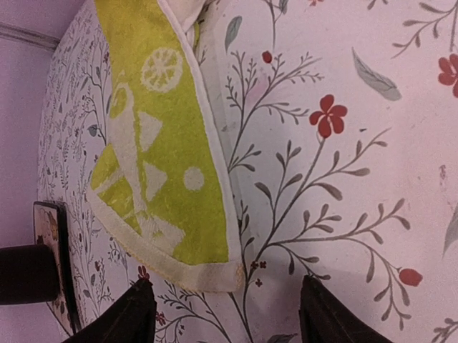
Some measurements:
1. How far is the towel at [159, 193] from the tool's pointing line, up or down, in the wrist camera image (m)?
Up by 0.014 m
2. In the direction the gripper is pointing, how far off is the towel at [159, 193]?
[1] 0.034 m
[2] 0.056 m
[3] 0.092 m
2
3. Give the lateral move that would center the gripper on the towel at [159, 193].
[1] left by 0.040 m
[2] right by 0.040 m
1
